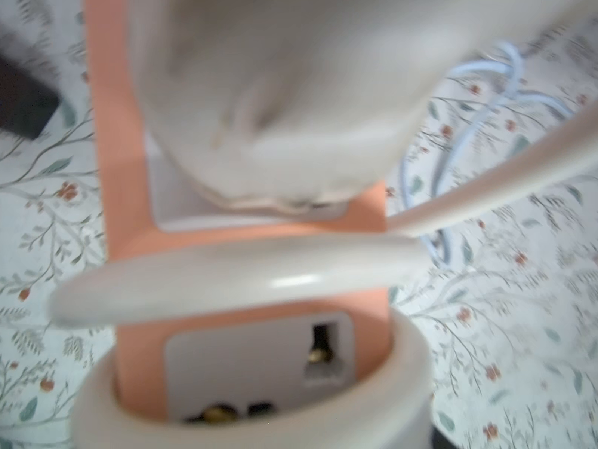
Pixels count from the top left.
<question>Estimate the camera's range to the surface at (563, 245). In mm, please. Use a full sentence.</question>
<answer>In camera coordinates, the surface at (563, 245) has a depth of 301 mm.</answer>
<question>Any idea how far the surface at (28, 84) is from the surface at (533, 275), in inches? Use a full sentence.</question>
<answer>Between the surface at (28, 84) and the surface at (533, 275), the distance is 19.4 in.</answer>
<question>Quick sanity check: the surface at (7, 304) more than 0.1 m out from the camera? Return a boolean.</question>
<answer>True</answer>
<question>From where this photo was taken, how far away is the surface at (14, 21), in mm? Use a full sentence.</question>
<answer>In this image, the depth of the surface at (14, 21) is roughly 187 mm.</answer>
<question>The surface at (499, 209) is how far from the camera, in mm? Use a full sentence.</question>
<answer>The surface at (499, 209) appears at a camera distance of 285 mm.</answer>
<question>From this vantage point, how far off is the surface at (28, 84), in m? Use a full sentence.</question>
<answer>The surface at (28, 84) is at a depth of 0.167 m.</answer>
